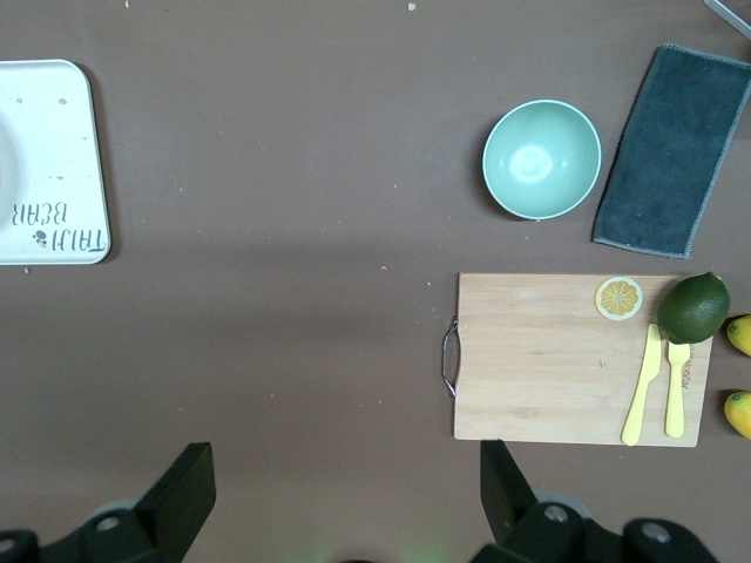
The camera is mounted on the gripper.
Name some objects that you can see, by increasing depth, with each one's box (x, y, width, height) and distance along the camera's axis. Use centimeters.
- dark teal cloth: [593, 43, 158, 215], 54.3 cm
- turquoise bowl: [482, 100, 120, 121], 55.5 cm
- yellow lemon: [595, 277, 48, 43], 57.8 cm
- wooden cutting board: [454, 273, 257, 174], 60.3 cm
- yellow knife: [621, 324, 41, 122], 61.0 cm
- white tray: [0, 60, 110, 205], 62.3 cm

